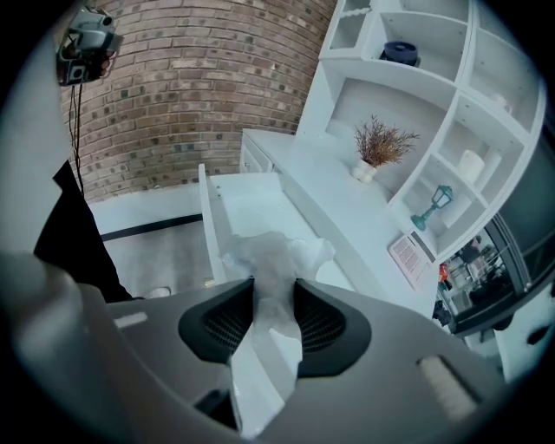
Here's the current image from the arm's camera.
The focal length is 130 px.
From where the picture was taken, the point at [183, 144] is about 0.631 meters away.
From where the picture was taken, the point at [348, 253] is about 0.249 meters away.
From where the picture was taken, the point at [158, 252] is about 0.779 meters away.
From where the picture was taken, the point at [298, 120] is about 0.849 meters away.
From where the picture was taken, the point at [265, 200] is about 0.452 meters away.
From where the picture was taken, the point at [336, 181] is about 0.418 meters away.
